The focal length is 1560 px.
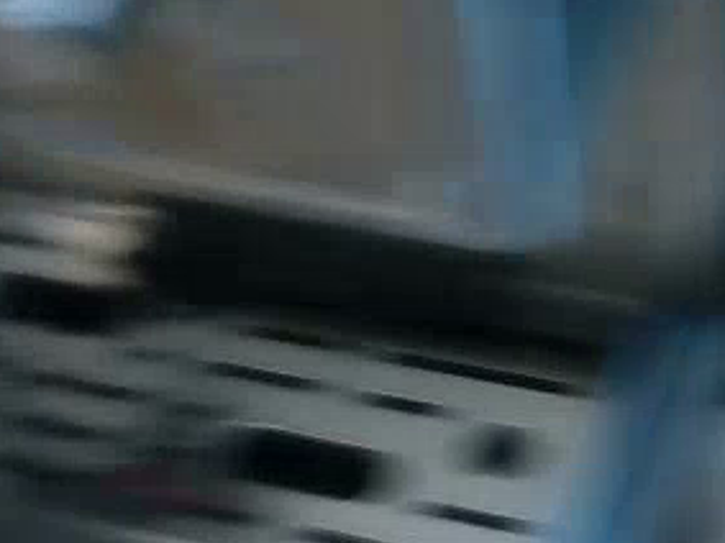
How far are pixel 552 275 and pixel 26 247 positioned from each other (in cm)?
18.3

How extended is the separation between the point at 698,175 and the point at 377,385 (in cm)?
12.2

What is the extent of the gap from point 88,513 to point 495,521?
12.4cm

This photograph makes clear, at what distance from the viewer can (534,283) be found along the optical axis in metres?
0.492

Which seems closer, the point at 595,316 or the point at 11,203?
the point at 595,316

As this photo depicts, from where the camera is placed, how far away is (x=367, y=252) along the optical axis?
1.692ft

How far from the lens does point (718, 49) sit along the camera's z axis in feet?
1.293

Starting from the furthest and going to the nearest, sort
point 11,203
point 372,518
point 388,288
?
point 11,203, point 388,288, point 372,518

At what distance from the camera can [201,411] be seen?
1.616 ft

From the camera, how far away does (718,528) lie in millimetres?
495

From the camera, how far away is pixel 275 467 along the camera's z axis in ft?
1.556

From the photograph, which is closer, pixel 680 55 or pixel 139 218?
pixel 680 55

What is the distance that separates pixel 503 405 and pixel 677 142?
0.100 m

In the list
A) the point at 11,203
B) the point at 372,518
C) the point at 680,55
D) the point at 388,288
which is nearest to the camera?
the point at 680,55

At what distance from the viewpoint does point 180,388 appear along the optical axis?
500 mm

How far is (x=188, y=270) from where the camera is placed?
52.9cm

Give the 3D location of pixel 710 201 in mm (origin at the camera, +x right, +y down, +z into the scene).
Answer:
(97, -20, 431)

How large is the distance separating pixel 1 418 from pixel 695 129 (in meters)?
0.238

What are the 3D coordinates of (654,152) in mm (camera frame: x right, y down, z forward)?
(79, -33, 425)

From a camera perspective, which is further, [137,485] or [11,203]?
[11,203]

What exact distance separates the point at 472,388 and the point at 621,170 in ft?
0.279

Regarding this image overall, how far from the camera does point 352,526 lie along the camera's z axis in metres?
0.456

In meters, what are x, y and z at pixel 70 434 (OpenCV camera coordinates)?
(-0.091, 0.051, 0.497)
